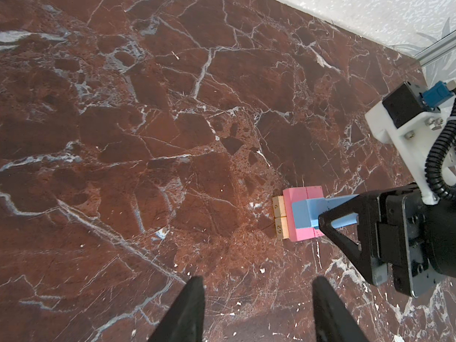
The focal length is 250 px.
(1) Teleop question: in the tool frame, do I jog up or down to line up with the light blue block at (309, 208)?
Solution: down
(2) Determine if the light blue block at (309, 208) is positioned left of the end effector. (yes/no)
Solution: No
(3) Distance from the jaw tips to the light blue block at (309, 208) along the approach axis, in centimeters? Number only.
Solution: 16.4
